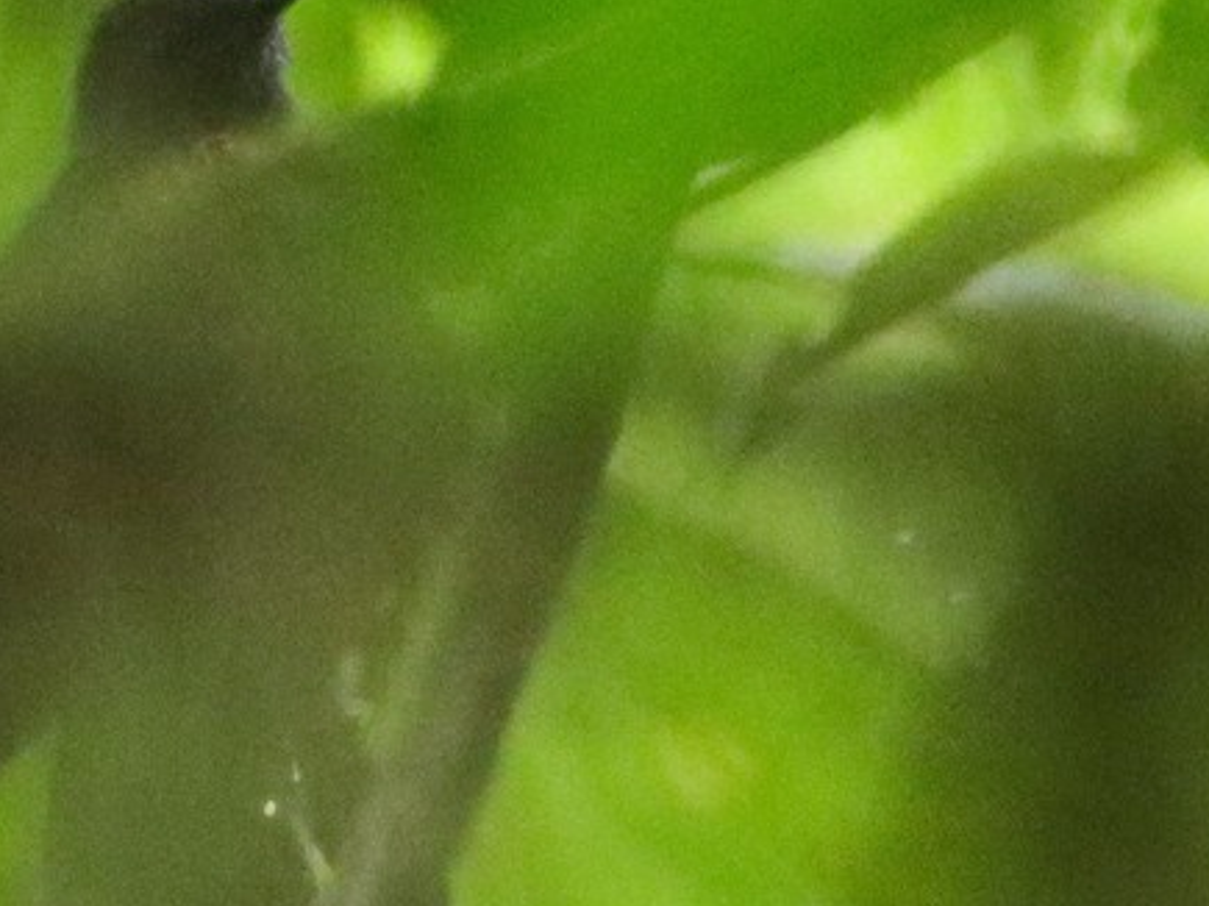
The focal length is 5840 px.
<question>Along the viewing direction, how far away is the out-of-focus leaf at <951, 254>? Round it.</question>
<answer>42 cm</answer>
